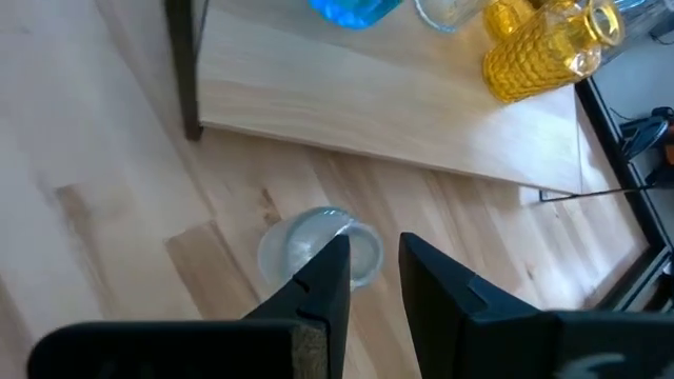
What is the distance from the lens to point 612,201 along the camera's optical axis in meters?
0.47

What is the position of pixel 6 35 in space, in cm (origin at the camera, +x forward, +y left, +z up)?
(23.4, 23.1, 10.6)

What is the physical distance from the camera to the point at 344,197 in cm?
31.5

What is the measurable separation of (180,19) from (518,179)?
0.32 meters

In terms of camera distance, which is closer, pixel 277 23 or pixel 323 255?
pixel 323 255

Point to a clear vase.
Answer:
(315, 242)

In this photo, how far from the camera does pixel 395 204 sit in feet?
1.10

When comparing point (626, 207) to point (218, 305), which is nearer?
point (218, 305)

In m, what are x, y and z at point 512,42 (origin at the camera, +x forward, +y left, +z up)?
(0.313, -0.155, 0.136)

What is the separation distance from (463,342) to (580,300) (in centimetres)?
45.6

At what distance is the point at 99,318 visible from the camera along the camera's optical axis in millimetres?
229

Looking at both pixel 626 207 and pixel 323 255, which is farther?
pixel 626 207

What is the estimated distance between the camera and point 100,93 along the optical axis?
250 mm

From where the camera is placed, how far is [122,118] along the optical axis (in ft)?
0.83

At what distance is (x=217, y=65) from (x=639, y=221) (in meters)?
0.58

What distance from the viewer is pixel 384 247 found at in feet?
1.06

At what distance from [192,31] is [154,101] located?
156 millimetres

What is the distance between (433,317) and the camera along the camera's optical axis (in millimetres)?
76
